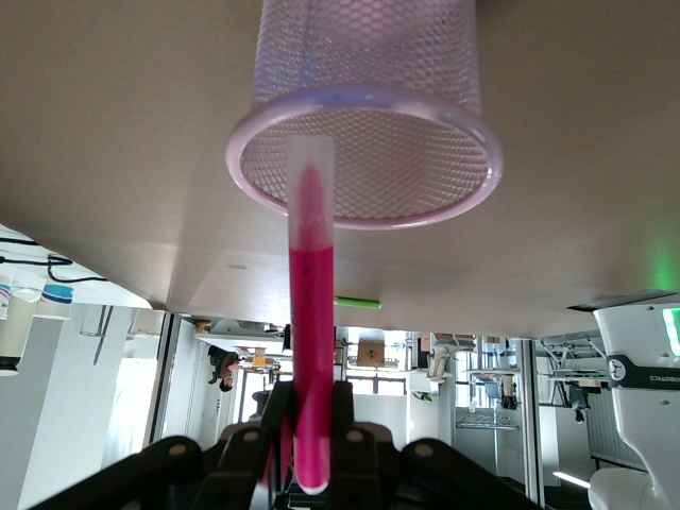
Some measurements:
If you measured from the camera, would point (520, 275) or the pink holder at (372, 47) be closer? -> The pink holder at (372, 47)
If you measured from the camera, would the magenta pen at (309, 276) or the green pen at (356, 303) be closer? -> The magenta pen
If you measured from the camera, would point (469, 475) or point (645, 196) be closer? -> Point (469, 475)
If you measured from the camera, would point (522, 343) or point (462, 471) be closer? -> Point (462, 471)
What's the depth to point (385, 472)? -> About 109 mm
